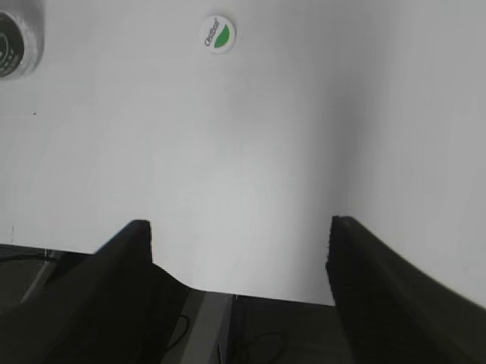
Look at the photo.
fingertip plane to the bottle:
24.8 centimeters
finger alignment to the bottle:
left by 18.1 centimeters, up by 6.0 centimeters
